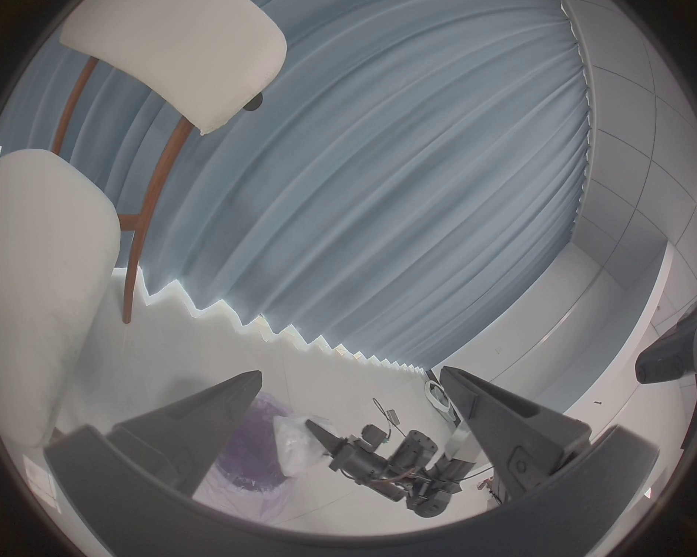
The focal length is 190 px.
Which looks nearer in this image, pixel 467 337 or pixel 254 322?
pixel 254 322

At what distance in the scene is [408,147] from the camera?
524mm

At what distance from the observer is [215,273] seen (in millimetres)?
567

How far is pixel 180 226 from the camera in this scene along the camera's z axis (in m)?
0.424

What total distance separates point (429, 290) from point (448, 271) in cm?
15.9

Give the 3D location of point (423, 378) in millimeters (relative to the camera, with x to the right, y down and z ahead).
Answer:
(949, 1260, 2171)

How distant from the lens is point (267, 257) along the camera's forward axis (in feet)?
2.227

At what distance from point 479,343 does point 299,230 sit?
2.568 metres

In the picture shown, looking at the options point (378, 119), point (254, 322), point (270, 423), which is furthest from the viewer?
point (254, 322)

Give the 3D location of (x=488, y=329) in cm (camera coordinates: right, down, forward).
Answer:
(180.9, 65.5, 210.5)

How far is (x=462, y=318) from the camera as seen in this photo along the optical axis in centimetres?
157.2

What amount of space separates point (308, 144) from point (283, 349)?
0.867 metres

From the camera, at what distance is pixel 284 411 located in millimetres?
410

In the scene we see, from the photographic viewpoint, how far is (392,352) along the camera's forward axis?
1.544 metres

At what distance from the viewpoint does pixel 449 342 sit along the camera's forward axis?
6.207ft

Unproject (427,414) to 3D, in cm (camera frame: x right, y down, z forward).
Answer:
(76.8, 131.4, 154.5)

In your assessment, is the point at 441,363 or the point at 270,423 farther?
the point at 441,363

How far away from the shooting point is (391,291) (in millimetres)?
1024

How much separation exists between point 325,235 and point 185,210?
424mm

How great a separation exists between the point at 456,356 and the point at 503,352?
0.612 m

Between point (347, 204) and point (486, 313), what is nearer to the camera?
point (347, 204)

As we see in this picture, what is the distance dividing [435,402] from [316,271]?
1.976 m

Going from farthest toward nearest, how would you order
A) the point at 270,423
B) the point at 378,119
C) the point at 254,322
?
1. the point at 254,322
2. the point at 378,119
3. the point at 270,423
